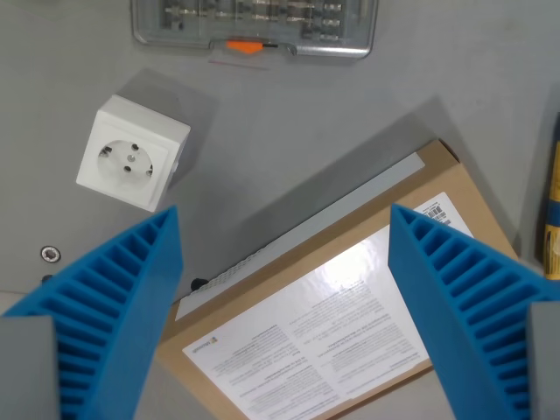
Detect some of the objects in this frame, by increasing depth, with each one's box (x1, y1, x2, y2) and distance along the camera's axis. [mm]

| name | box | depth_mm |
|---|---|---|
| transparent bit case | [132, 0, 378, 59] | 378 |
| brown cardboard box | [157, 141, 515, 420] | 383 |
| white power socket | [76, 95, 191, 212] | 401 |

